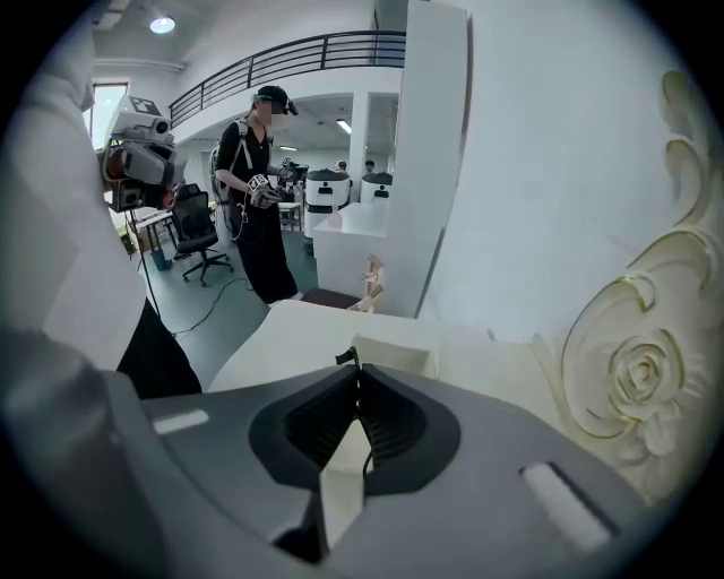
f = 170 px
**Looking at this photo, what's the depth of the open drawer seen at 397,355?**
Somewhere near 21.4 cm.

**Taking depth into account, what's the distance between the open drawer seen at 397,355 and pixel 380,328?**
10.5 cm or so.

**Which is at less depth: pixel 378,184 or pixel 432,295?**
Looks like pixel 432,295.

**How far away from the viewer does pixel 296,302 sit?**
Its depth is about 35.8 cm.

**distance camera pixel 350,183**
Its depth is about 193.3 cm.

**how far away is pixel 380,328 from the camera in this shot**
About 31.7 cm.

